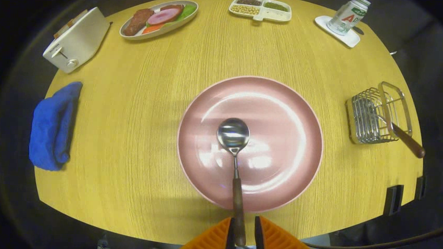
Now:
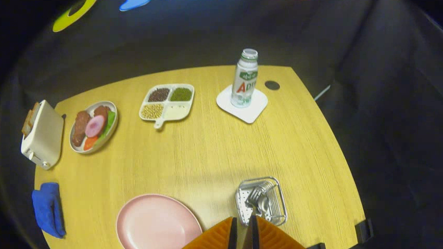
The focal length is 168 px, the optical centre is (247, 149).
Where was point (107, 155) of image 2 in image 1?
[177, 38]
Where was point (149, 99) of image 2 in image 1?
[239, 2]
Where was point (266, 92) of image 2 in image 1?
[356, 33]
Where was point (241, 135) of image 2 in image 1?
[343, 54]
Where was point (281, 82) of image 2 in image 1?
[364, 32]
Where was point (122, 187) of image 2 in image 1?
[197, 70]
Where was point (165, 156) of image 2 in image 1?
[266, 46]
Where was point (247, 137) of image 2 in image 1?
[349, 57]
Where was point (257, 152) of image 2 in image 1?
[359, 72]
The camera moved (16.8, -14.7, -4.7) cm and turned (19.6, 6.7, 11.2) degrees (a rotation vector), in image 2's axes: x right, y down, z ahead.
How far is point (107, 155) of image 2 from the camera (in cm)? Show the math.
Same point in image 1: (177, 38)
Lens distortion: too large to triangulate
Depth by eye ≈ 33.1 cm
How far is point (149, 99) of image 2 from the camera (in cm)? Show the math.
Same point in image 1: (239, 2)
Lens distortion: too large to triangulate
Depth by eye ≈ 43.8 cm
